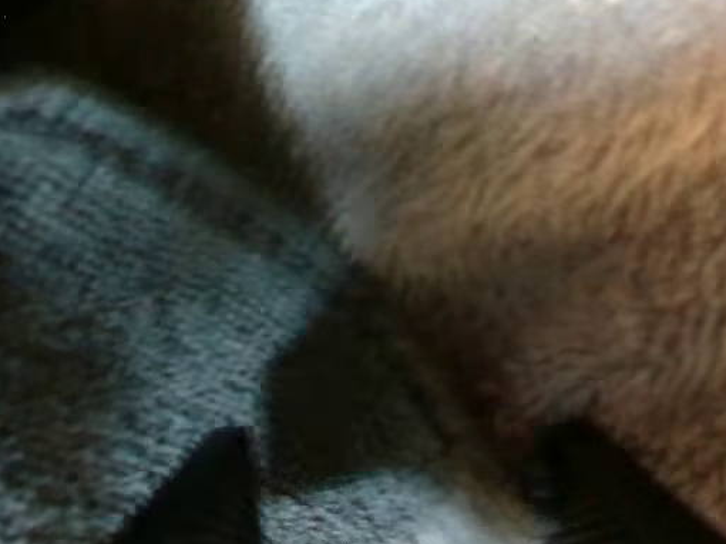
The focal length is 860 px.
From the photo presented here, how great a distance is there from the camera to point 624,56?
0.307ft

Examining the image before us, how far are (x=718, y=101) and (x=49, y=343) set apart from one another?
94 millimetres

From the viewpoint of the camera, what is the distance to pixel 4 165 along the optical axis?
12.1 cm

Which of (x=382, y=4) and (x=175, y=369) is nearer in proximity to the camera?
(x=382, y=4)

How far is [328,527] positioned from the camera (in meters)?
0.131

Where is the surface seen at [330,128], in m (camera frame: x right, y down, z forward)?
(-0.004, -0.019, 0.115)

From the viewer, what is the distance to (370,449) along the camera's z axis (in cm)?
12.6

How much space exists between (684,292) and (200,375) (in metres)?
0.068

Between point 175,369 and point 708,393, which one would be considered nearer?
point 708,393

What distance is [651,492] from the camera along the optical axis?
0.095 meters

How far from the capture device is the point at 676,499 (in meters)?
0.094

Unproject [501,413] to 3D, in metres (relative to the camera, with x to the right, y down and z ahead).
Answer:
(0.018, 0.019, 0.115)

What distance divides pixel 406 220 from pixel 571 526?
4.3 centimetres

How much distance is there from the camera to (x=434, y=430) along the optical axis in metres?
0.122

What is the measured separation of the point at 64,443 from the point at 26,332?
0.67 inches

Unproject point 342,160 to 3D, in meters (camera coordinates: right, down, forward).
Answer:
(-0.003, -0.015, 0.116)

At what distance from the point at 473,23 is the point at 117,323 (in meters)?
0.066

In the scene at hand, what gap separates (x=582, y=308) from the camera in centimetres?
10.6

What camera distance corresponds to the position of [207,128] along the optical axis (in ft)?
0.401

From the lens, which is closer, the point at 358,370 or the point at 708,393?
the point at 708,393
